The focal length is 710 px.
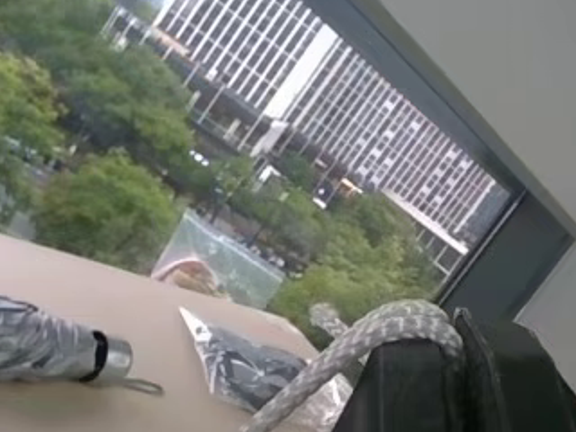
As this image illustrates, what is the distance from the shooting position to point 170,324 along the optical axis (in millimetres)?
663

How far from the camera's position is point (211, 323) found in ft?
2.29

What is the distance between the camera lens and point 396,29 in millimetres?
1053

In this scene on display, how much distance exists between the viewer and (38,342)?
0.43 m

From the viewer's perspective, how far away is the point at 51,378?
1.488ft

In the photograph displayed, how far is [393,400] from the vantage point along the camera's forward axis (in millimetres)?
69

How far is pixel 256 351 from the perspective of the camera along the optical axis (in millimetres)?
661

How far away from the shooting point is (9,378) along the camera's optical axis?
0.43 m

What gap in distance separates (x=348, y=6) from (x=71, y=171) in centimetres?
46.5

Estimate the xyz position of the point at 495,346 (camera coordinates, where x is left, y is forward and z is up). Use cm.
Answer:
(-2.3, 7.6, -1.4)

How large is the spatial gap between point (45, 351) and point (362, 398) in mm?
395

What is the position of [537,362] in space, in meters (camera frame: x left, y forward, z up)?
(-0.027, 0.073, -0.016)

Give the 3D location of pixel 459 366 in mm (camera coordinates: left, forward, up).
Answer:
(-20, 80, -17)

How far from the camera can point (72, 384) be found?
471 mm
